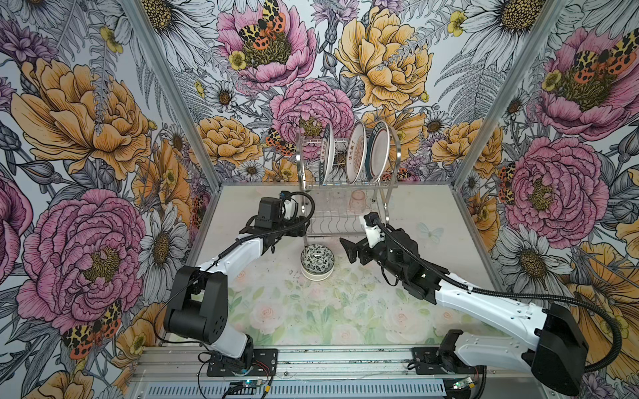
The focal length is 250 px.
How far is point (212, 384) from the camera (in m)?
0.714
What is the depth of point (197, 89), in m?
0.935
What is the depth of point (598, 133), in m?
0.634
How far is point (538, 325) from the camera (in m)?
0.430
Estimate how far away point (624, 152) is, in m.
0.579
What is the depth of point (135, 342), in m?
0.747
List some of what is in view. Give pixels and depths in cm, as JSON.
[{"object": "cream white bowl", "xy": [323, 276], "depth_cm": 86.1}, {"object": "pink drinking glass", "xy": [356, 200], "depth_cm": 103.1}, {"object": "pink patterned bowl", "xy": [316, 258], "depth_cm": 92.4}, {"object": "aluminium front rail", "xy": [295, 361], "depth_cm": 76.6}]
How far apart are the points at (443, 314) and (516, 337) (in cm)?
41.1
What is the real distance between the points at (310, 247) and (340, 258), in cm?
14.8
